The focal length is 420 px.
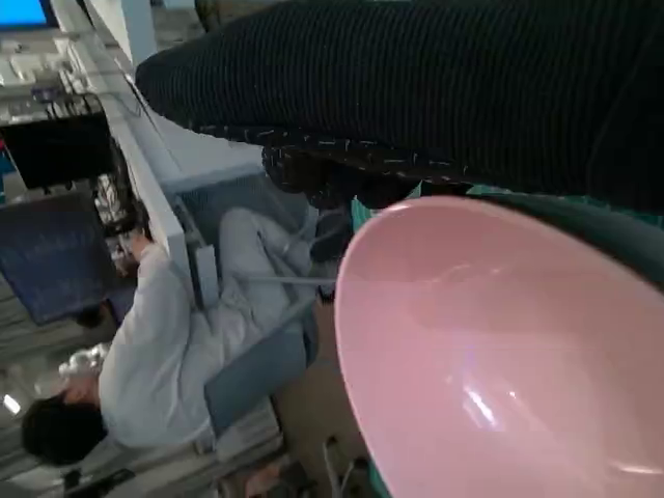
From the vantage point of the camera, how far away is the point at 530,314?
0.13m

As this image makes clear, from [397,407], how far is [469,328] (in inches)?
1.64

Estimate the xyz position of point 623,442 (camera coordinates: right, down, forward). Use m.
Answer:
(0.083, 0.056, 0.119)

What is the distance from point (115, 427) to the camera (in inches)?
41.73

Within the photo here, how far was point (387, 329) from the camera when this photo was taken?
154 millimetres

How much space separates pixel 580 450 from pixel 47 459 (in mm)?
1293

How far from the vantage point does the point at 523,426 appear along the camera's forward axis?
146 mm

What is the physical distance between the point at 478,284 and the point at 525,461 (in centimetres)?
6.4

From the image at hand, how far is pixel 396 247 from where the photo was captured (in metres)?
0.12

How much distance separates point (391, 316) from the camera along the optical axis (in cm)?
15.2

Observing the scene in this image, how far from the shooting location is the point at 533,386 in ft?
0.47

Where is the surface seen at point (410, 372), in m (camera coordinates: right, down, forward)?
(0.030, 0.048, 0.160)

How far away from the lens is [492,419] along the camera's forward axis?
0.15 m

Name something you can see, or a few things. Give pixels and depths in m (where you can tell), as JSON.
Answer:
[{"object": "bowl", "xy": [498, 352], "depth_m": 0.149}, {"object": "glove", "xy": [436, 93]}, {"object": "seated person", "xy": [155, 342]}]
